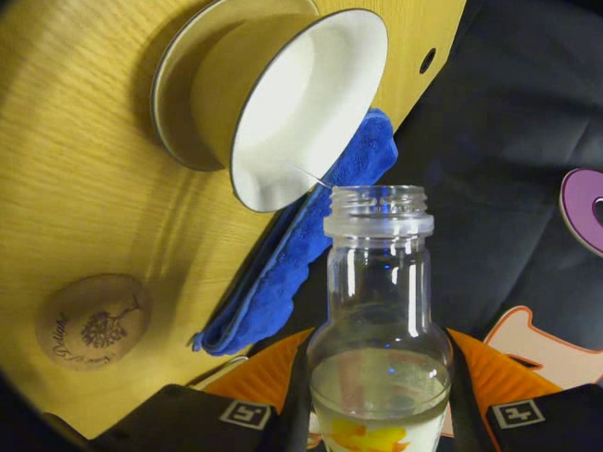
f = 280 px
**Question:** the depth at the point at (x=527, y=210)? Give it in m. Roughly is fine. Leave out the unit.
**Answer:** 0.41

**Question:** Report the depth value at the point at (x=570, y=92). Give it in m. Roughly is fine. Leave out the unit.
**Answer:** 0.29

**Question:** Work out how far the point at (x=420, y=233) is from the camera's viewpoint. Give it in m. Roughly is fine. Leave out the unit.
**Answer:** 0.09

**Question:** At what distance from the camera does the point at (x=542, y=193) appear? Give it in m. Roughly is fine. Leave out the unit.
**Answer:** 0.39

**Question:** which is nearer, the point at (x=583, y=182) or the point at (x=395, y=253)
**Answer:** point at (x=395, y=253)

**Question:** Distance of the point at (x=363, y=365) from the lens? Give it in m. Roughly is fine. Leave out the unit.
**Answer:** 0.09

